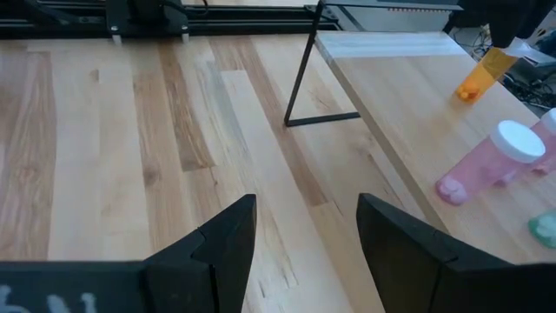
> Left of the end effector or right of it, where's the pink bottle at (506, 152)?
Right.
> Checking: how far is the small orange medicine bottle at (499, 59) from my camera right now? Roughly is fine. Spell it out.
Twenty-five centimetres.
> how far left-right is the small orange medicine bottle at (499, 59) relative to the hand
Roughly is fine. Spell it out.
Eighteen centimetres to the right.
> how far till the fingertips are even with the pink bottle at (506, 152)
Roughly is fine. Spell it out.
Five centimetres.
